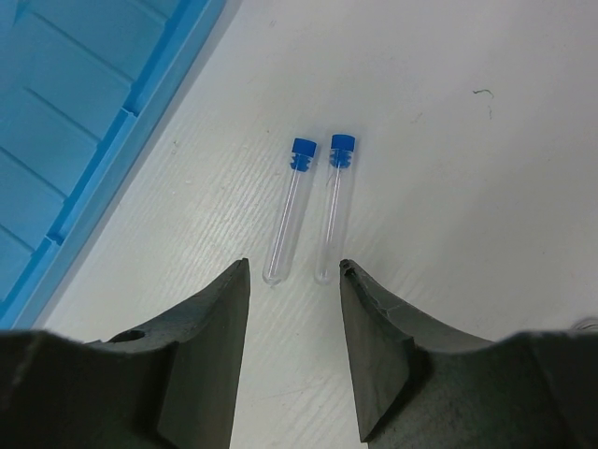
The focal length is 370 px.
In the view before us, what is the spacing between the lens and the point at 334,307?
8.31 inches

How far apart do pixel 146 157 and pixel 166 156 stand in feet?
0.045

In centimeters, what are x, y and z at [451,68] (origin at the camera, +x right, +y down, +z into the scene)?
(8.4, -8.6, 19.8)

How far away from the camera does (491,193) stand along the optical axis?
197mm

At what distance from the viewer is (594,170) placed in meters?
0.190

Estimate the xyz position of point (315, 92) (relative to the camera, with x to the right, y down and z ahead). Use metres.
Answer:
(0.009, -0.076, 0.208)

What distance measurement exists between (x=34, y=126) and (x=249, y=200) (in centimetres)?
14.6

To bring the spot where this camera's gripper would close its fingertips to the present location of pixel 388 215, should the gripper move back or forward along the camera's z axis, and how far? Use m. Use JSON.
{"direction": "forward", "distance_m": 0.056}

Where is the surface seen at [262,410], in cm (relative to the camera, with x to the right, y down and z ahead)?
(-2.2, 11.1, 21.9)

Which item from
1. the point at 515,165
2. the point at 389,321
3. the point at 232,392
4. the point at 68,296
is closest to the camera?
the point at 389,321

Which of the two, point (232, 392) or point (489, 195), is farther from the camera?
point (489, 195)

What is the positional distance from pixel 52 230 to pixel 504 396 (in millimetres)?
261

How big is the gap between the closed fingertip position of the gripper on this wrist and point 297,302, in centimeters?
7.0

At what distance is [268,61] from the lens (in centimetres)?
21.1

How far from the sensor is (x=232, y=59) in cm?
21.4

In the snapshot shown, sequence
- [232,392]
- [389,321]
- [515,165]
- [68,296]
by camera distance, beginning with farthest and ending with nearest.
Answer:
[68,296]
[515,165]
[232,392]
[389,321]

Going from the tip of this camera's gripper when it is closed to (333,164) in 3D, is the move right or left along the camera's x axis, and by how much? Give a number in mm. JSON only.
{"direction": "right", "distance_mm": 21}

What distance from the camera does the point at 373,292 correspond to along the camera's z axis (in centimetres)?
10.6

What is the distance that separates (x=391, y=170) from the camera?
204 millimetres

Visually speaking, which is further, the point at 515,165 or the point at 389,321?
the point at 515,165

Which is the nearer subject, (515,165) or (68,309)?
(515,165)

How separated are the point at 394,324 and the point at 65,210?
22.5 centimetres

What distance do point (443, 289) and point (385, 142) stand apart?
8.8 cm

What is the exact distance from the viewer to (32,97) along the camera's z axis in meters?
0.226

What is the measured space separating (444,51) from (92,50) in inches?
8.13

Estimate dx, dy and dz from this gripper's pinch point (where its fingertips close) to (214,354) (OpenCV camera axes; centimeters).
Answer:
(-1.8, 1.3, -6.6)

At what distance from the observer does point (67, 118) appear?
224mm
